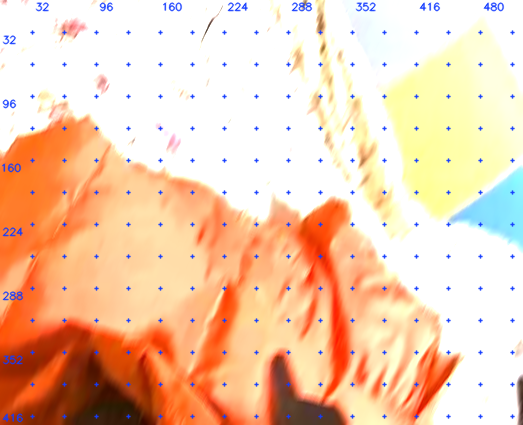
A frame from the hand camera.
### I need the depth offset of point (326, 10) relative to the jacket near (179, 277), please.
Point (326, 10) is 68.3cm farther back.

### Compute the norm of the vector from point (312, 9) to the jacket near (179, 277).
Estimated: 81.3cm.

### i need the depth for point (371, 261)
Depth: 33.3cm.

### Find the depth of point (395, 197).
Approximately 97.7cm.

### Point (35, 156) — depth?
Point (35, 156) sits about 14.0cm away.

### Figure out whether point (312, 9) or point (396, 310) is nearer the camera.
Point (396, 310).

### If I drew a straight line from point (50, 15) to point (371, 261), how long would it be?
Somewhere around 27.0cm.

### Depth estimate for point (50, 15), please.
Roughly 24.1cm from the viewpoint.

